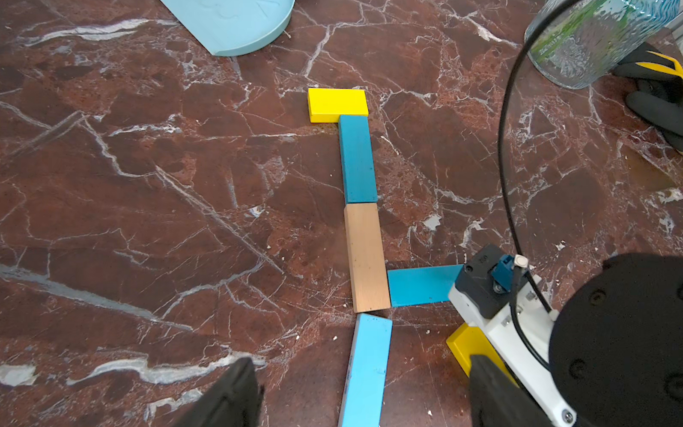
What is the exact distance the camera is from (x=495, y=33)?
402 mm

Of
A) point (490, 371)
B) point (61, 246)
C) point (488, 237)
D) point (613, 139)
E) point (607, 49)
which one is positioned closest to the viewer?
point (490, 371)

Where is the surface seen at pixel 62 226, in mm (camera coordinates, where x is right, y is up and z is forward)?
(-213, -9, 237)

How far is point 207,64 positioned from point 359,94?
0.16 m

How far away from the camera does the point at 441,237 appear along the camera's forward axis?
29.0cm

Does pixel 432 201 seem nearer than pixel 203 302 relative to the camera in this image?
No

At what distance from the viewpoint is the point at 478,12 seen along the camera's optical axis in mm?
409

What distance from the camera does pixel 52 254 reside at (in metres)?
0.23

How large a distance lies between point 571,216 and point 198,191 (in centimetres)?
40.8

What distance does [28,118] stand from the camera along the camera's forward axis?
25.7 cm

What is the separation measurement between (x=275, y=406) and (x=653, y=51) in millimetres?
661

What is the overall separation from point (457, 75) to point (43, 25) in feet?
1.42

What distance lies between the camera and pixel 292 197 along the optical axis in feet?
0.90

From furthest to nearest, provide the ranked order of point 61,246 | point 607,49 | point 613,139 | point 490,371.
point 613,139
point 607,49
point 61,246
point 490,371

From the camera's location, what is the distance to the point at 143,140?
26.7 cm

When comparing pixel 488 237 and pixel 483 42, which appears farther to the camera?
pixel 483 42

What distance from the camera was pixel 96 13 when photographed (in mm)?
297

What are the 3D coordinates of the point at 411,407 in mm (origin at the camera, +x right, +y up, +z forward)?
(59, -151, 239)

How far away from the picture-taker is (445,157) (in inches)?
12.62

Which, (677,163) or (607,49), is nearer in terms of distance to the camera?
(607,49)

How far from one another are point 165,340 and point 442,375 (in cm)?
22.5

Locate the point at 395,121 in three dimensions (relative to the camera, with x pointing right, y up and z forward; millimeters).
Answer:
(63, 99, 323)

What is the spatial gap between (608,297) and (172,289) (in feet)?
0.88
